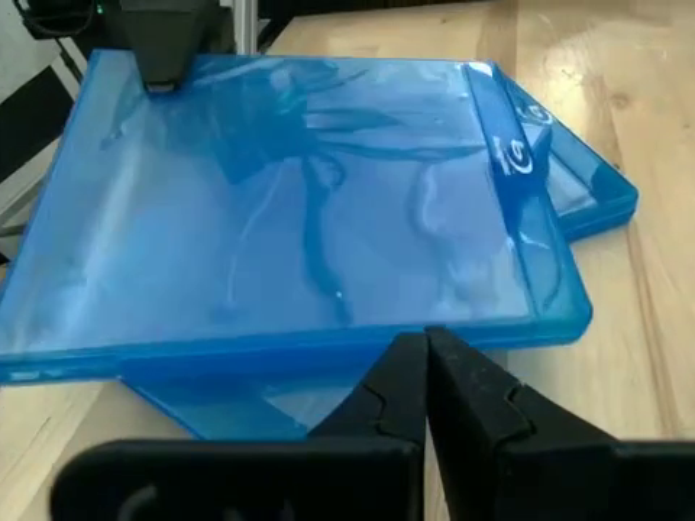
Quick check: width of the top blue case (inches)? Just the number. 6.7
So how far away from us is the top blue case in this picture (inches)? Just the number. 6.0
